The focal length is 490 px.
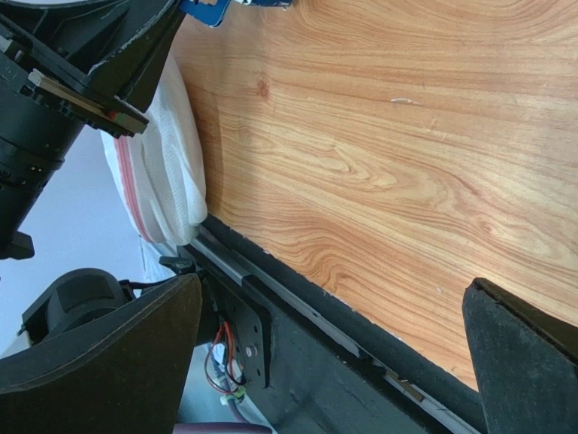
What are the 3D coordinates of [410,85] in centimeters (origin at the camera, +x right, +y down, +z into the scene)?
(5.2, -5.6, 20.4)

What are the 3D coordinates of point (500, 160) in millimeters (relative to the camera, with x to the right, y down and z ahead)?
(77, -20, 170)

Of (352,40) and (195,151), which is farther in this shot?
(195,151)

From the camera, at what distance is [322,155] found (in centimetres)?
27.3

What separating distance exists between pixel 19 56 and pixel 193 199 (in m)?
0.162

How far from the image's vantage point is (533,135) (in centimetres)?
15.8

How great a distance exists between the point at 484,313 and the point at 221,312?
1.081 feet

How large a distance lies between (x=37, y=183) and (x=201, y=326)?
17.4 cm

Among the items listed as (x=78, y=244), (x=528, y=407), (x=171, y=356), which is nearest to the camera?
(x=528, y=407)

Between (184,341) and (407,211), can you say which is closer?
(184,341)

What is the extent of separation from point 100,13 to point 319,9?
0.140m

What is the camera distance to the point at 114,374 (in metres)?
0.098

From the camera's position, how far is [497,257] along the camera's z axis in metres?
0.179

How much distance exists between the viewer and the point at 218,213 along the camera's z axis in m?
0.434

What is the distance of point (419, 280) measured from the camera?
221 millimetres

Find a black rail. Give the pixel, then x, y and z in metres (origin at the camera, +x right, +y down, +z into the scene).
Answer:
(331,338), at (0.028, 0.080, 0.315)

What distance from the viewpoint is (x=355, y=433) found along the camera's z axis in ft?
0.958

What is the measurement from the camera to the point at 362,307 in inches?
10.40
